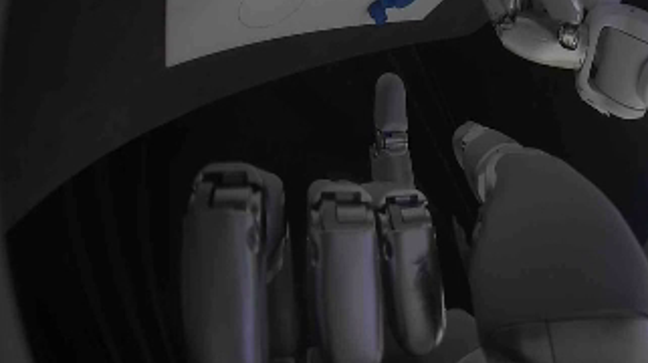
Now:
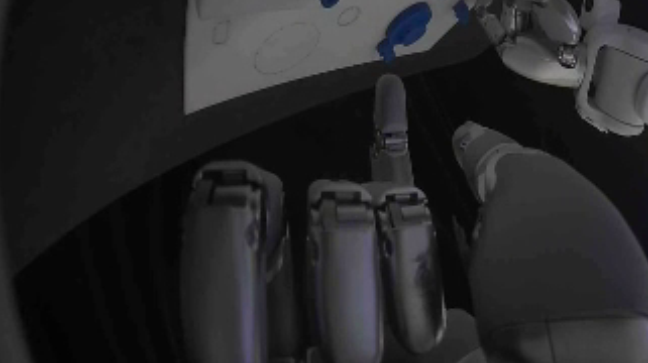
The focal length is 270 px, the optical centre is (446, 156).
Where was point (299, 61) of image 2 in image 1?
[286, 16]
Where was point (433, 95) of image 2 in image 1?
[426, 70]
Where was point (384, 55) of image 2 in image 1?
[376, 19]
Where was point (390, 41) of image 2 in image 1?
[382, 3]
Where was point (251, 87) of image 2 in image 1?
[235, 41]
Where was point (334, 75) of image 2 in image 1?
[323, 36]
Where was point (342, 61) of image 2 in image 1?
[331, 21]
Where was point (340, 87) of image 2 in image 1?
[329, 51]
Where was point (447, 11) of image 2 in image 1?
out of view
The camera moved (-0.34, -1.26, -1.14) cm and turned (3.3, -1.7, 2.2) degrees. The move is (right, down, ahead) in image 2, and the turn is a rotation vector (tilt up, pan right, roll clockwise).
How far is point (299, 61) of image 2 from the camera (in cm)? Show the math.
Match in image 1: (286, 16)
Lens distortion: too large to triangulate
Estimated depth ≈ 24.2 cm
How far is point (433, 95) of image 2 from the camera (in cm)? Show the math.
Match in image 1: (426, 70)
Lens distortion: too large to triangulate
Estimated depth ≈ 97.6 cm
